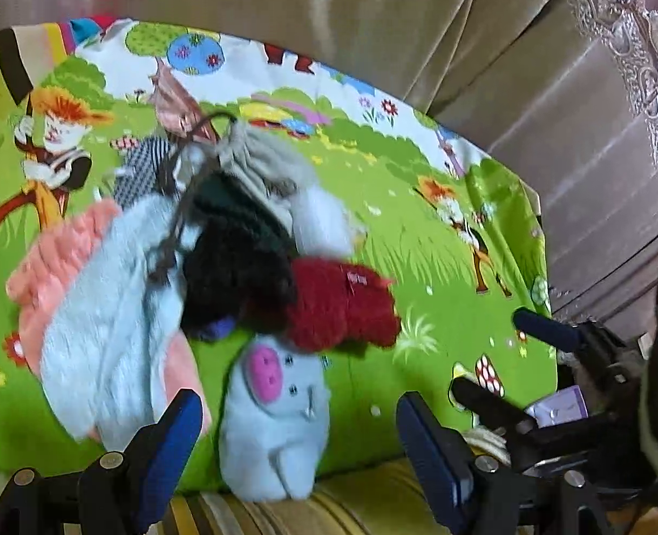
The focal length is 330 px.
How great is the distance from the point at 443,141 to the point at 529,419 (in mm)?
705

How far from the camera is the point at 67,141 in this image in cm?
26.4

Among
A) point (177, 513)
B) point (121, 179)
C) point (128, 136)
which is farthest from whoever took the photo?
point (128, 136)

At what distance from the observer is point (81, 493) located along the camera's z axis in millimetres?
46

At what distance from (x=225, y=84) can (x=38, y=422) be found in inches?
20.88

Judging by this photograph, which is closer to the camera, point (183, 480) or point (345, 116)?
point (183, 480)

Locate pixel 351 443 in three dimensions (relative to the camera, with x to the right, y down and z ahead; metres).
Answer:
(0.019, 0.135, 0.232)

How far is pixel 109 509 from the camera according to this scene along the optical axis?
4.5 centimetres

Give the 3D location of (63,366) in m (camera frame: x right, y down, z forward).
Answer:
(-0.141, 0.049, 0.130)

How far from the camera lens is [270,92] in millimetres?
523

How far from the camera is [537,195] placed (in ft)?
1.778

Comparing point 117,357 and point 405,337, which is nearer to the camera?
point 117,357

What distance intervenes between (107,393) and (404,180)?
51.1cm

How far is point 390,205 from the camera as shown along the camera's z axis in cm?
45.9

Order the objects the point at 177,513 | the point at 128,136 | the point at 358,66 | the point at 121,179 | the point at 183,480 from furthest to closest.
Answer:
the point at 358,66
the point at 128,136
the point at 121,179
the point at 183,480
the point at 177,513

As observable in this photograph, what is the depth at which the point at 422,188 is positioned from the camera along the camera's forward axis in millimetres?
555

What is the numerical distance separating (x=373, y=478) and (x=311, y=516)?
0.064m

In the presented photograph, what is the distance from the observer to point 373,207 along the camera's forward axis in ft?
1.425

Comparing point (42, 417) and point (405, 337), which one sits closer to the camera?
point (42, 417)

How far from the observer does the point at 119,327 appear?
143mm

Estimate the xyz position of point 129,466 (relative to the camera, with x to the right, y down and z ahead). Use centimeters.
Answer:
(-4.9, 4.9, 6.1)

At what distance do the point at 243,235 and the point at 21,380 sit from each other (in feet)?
0.582

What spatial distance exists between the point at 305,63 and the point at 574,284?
1243 millimetres
